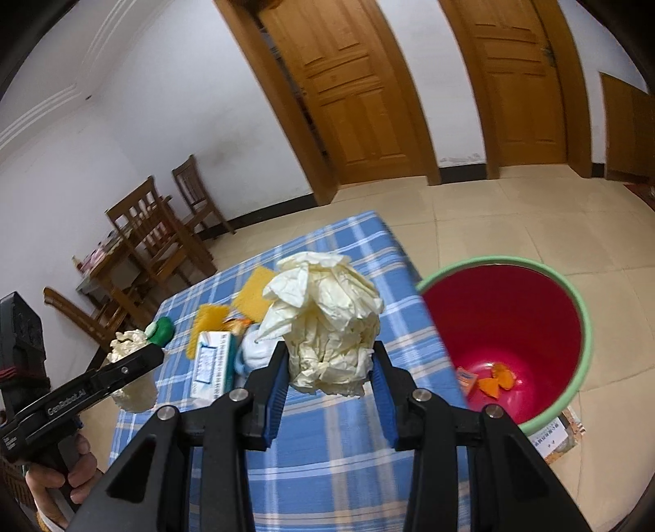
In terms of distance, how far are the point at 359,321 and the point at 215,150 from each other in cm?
229.3

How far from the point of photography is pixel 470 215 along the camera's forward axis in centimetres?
120.1

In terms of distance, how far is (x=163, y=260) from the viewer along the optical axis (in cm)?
139.8

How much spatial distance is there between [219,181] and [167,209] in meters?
0.790

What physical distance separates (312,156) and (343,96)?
1.816ft

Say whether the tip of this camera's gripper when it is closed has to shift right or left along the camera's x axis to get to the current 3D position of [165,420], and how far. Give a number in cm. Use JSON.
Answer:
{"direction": "left", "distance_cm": 5.2}

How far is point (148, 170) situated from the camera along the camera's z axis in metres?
2.064

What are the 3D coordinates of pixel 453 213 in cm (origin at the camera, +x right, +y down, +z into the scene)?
(71.6, -40.6, 127.0)

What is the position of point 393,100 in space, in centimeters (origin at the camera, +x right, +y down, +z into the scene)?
(45.6, -129.4, 137.8)

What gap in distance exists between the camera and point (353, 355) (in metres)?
0.101

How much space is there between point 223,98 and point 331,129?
0.923 metres

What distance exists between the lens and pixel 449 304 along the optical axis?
1.143ft

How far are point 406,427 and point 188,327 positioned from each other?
0.457m

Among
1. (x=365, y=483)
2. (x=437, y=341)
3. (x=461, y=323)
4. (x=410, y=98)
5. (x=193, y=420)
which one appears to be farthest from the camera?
(x=410, y=98)

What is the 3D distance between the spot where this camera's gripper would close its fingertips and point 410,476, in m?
0.126

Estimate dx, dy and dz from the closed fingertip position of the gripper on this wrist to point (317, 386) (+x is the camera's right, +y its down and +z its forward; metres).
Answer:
(-0.006, 0.008, -0.026)

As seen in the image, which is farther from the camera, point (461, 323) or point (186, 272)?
point (186, 272)

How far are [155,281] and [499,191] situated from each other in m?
2.227

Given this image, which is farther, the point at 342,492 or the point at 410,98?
the point at 410,98

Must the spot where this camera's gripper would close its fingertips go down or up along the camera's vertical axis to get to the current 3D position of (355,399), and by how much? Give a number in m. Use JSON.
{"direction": "down", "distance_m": 0.069}

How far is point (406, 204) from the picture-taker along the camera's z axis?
4.986ft

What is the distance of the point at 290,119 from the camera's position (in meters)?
1.513

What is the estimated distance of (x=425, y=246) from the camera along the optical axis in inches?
46.07

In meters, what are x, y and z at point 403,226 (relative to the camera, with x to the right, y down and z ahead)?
(0.428, -0.333, 1.366)

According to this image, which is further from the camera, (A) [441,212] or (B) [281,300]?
(A) [441,212]

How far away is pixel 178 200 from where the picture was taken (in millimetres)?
2315

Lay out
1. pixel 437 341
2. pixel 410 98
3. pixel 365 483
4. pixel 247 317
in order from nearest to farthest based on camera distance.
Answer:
pixel 365 483 < pixel 437 341 < pixel 247 317 < pixel 410 98
